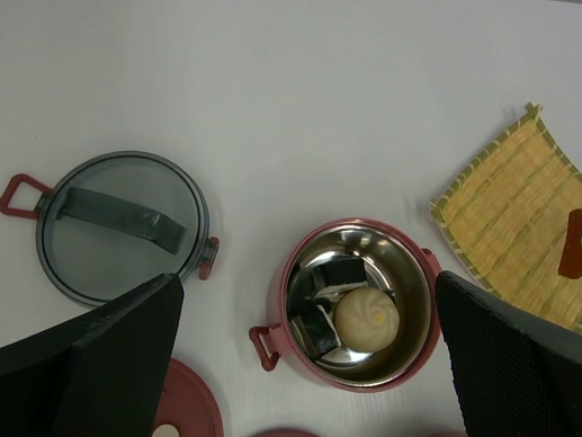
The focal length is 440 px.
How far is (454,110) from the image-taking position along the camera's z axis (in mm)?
524

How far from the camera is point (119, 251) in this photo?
0.38m

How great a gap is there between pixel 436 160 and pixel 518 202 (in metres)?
0.11

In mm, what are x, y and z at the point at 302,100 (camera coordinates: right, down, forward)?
(12, -128, 481)

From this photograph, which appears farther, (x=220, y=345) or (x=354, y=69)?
(x=354, y=69)

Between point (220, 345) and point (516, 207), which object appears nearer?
point (220, 345)

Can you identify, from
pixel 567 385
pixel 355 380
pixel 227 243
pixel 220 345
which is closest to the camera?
pixel 567 385

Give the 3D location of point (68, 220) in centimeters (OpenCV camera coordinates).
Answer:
(-19.1, 0.2, 38.0)

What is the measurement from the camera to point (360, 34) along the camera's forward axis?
52.6cm

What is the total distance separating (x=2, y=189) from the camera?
38.8cm

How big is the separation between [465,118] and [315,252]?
275 millimetres

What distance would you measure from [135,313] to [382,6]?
545 mm

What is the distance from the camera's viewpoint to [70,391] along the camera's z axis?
0.272 ft

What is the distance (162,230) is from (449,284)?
26.2 centimetres

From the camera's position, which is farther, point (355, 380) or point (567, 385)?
point (355, 380)

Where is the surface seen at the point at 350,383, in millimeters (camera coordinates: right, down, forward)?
(48, 132, 346)

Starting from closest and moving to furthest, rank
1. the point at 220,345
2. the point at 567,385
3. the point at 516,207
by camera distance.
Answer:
the point at 567,385 < the point at 220,345 < the point at 516,207

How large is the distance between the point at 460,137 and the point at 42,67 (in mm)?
452

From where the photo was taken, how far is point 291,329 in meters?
0.37

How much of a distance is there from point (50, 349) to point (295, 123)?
410 mm

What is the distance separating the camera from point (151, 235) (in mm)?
341

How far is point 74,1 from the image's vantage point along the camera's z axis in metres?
0.46

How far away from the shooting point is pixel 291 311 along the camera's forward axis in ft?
1.23
